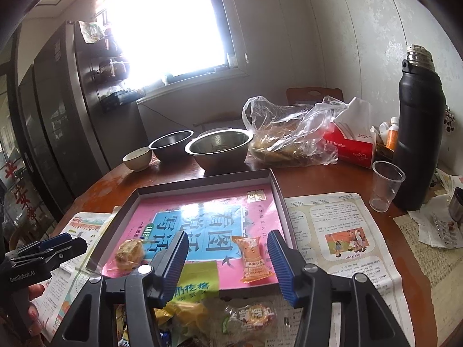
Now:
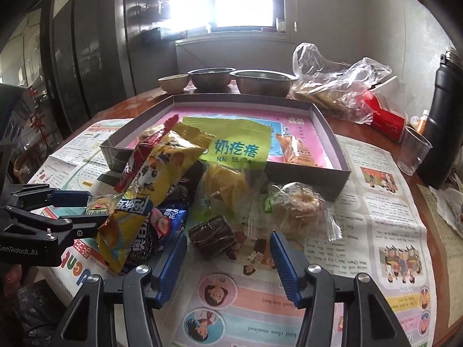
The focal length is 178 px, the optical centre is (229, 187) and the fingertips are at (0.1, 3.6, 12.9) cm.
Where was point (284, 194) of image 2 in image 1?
[235, 320]
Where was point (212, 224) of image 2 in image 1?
out of view
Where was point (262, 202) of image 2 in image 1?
[221, 324]
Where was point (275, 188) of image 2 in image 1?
[229, 313]
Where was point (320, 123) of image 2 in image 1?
[278, 196]
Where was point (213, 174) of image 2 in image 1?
[177, 314]
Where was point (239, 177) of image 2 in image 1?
[198, 311]
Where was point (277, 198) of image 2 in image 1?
[230, 323]
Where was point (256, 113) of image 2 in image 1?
[217, 195]
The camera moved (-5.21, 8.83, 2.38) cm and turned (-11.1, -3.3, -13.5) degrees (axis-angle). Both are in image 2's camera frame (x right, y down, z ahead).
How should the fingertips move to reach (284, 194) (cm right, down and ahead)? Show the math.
Same point in image 1: (235, 320)
Lens distortion: too large to triangulate
Estimated depth ≈ 12.8 cm
Right of the camera = (x − centre x) × depth ÷ focal length = (284 − 229) × 12.8 ÷ 178 = 4.0 cm
Down from the camera = (y − centre y) × depth ÷ focal length = (194 − 187) × 12.8 ÷ 178 = 0.5 cm
Offset = (right, down, depth) − fingertips = (4.0, 0.5, 12.8) − (0.1, 3.6, 12.9) = (3.9, -3.1, -0.1) cm
Would the fingertips close on that exact spot? no
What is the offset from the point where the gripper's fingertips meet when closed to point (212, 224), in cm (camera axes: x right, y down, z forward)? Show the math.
Same point in image 1: out of view, so can't triangulate
Estimated depth ≈ 12.4 cm
Right of the camera = (x − centre x) × depth ÷ focal length = (212 − 229) × 12.4 ÷ 178 = -1.2 cm
Down from the camera = (y − centre y) × depth ÷ focal length = (224 − 187) × 12.4 ÷ 178 = 2.6 cm
Offset = (right, down, depth) − fingertips = (-1.2, 2.6, 12.4) − (0.1, 3.6, 12.9) = (-1.3, -1.0, -0.5) cm
Would the fingertips close on that exact spot? maybe
